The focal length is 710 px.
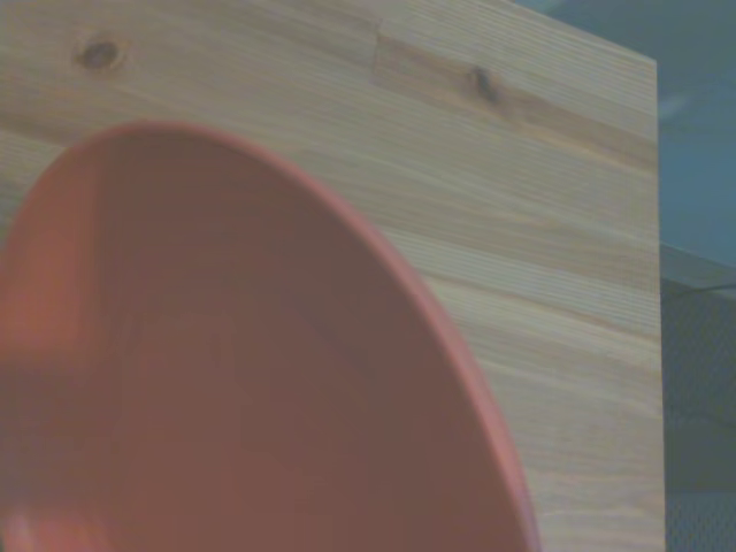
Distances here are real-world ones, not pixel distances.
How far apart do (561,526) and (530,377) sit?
6.8 cm

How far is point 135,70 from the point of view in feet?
1.033

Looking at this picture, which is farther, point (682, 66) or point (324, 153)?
point (682, 66)

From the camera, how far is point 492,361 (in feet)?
1.099

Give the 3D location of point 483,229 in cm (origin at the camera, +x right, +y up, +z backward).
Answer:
(5.9, 2.5, -35.6)

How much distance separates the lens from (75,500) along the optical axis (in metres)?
0.227

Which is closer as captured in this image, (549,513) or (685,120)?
(549,513)

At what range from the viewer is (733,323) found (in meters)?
1.415

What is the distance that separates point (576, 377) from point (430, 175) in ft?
0.405

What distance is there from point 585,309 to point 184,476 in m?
0.226

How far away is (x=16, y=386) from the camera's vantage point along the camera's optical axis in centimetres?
21.8

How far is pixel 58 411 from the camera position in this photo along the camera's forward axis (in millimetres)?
223

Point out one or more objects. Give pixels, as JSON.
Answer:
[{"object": "plate", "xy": [230, 369]}]

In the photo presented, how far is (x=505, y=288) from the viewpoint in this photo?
1.148ft

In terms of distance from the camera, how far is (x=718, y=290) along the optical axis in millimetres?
1432

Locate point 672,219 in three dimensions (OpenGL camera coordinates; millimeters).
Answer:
(512, 101, -1193)

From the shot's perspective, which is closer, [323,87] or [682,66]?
[323,87]

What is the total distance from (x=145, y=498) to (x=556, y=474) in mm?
190
